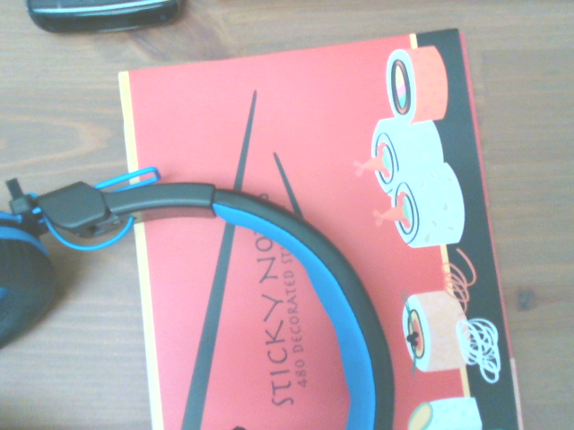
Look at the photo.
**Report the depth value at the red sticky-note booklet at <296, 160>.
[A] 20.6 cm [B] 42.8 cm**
A

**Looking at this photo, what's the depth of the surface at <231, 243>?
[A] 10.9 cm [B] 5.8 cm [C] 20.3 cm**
C

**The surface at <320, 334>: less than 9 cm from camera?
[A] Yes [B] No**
B

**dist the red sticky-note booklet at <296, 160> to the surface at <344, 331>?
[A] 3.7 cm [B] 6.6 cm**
B

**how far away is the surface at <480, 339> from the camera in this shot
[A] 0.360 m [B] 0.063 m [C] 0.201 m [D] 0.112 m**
C

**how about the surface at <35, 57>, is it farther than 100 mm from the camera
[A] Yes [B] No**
A

